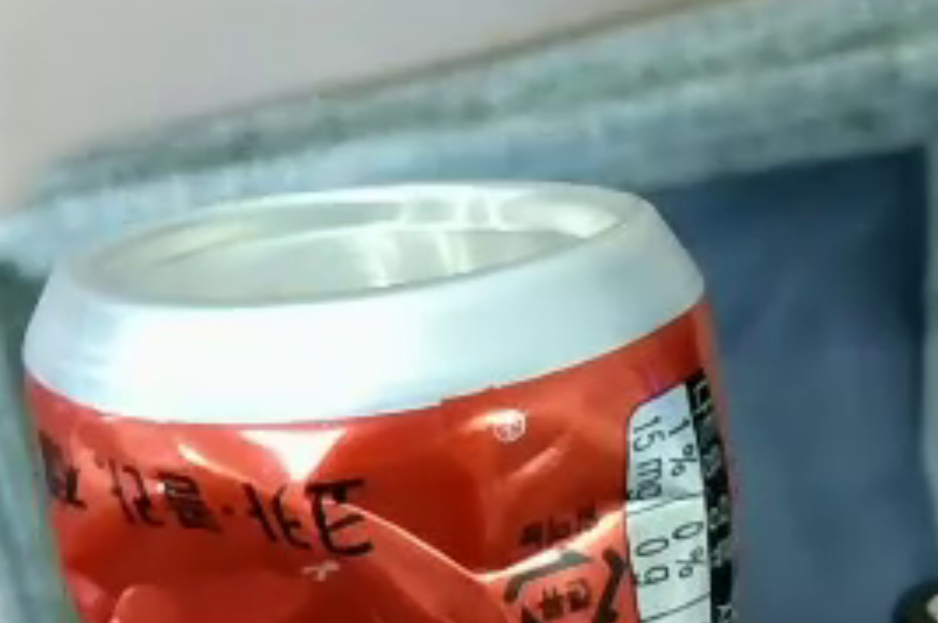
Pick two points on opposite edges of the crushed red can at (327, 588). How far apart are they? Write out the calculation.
Real span ≈ 5.2 cm
Edges: (83, 614), (734, 546)
Span in the image = √((734 − 83)² + (614 − 546)²) = 655 px
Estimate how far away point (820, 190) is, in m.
0.297
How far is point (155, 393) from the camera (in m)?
0.087
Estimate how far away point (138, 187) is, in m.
0.284
